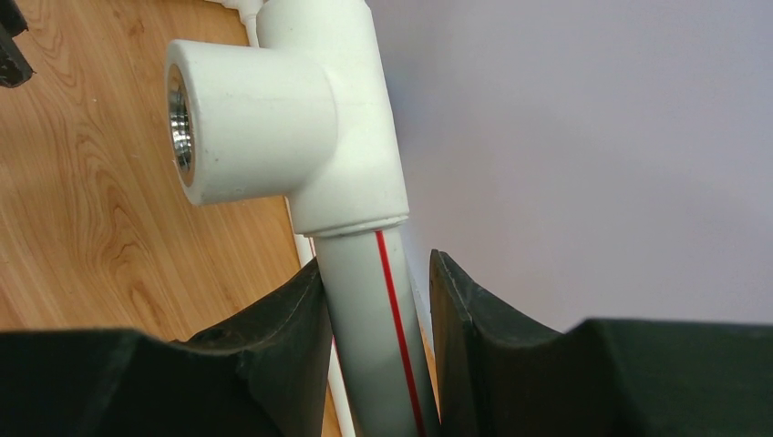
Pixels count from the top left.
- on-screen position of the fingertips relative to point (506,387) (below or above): above
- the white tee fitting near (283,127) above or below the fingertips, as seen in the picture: above
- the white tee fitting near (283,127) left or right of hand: left
